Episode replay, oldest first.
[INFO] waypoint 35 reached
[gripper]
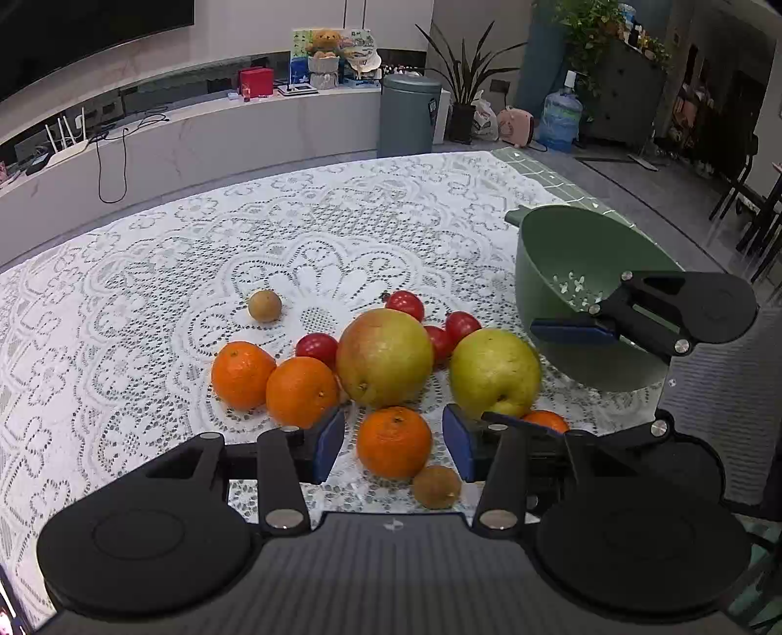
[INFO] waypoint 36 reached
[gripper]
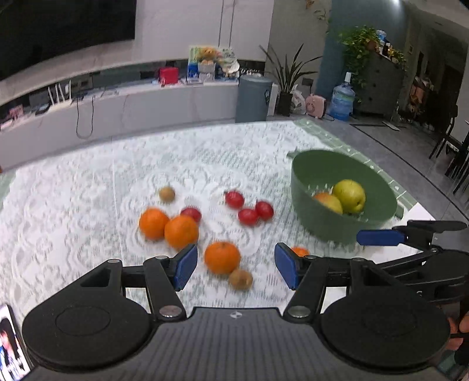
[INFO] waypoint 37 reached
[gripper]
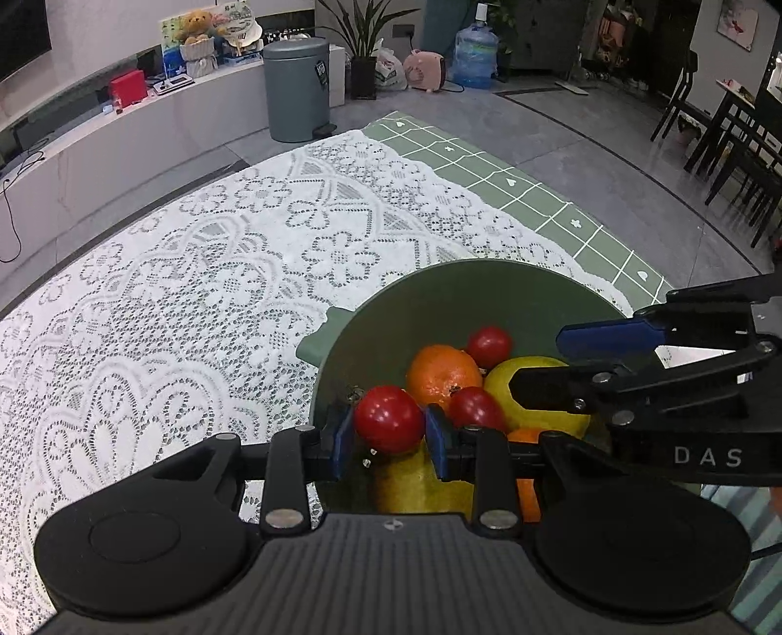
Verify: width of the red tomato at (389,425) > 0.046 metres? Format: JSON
{"result": false}
